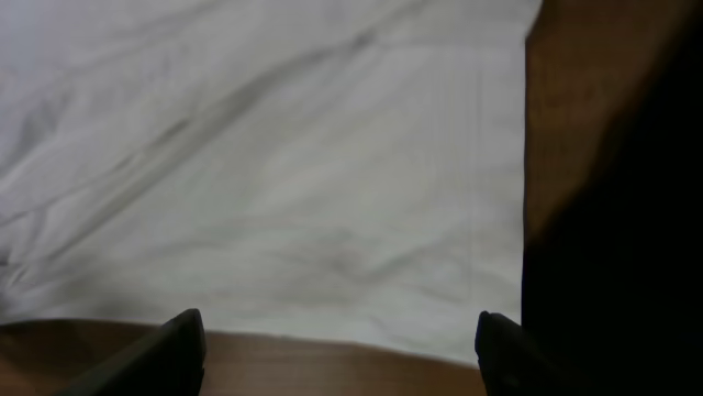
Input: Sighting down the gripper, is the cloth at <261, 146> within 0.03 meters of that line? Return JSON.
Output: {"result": false}
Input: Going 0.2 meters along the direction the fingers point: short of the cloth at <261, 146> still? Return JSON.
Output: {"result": false}
